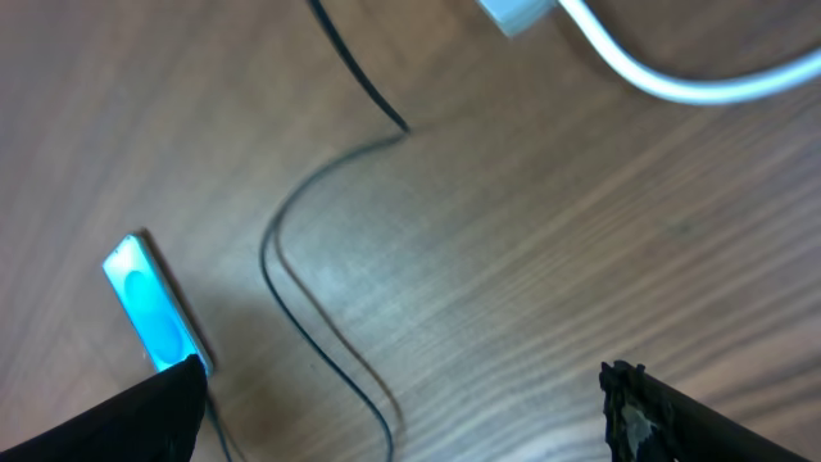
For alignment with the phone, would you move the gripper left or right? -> left
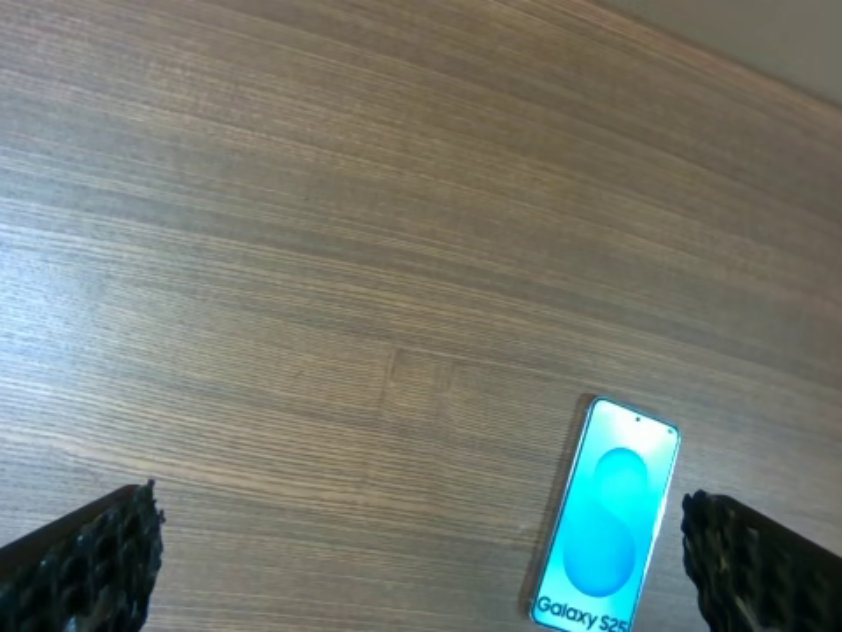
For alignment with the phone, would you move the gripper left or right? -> right
